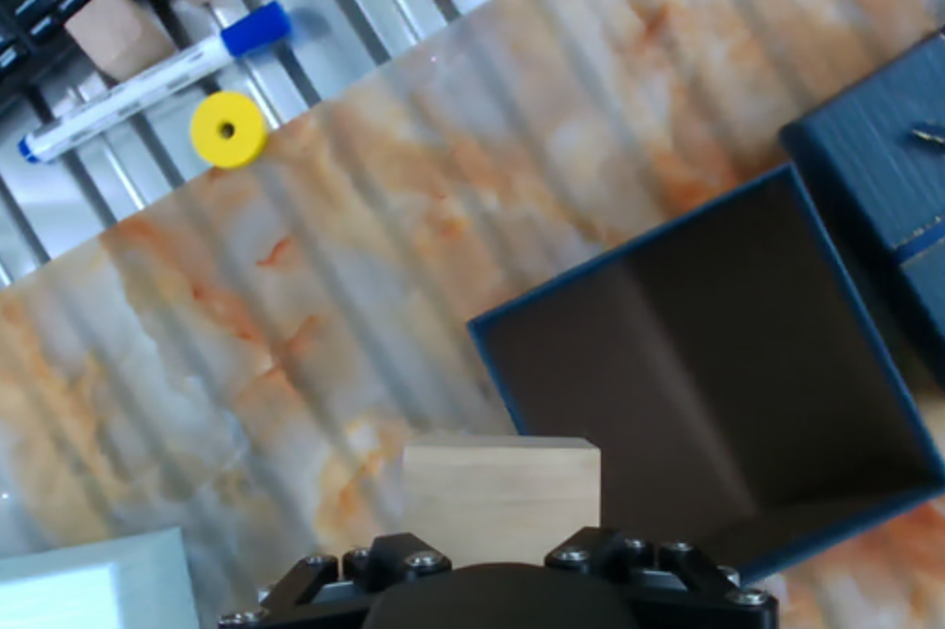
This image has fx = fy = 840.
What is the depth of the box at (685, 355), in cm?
36.7
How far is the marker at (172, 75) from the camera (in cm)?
40.9
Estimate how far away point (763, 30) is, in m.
0.40
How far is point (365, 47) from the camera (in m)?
0.41
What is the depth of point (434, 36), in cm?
41.0
